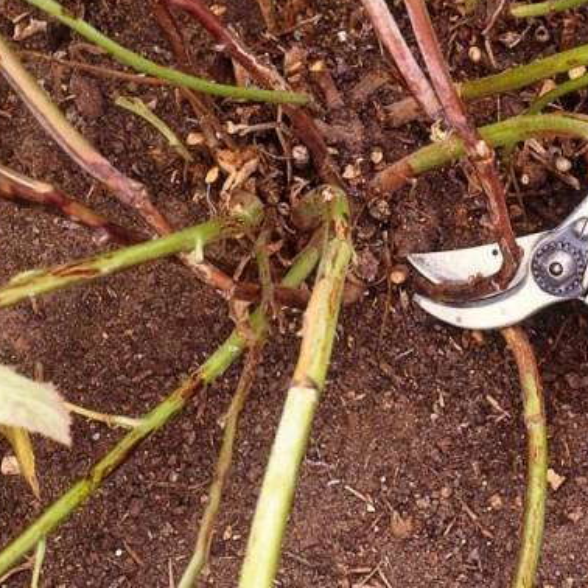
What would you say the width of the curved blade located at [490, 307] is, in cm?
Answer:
1.5cm.
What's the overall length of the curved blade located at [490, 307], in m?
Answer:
0.068m.
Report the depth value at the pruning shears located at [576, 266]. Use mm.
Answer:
829mm.
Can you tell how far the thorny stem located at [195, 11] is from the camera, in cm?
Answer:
75.3cm.
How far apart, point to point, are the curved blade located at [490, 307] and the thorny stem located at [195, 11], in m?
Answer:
0.203m.
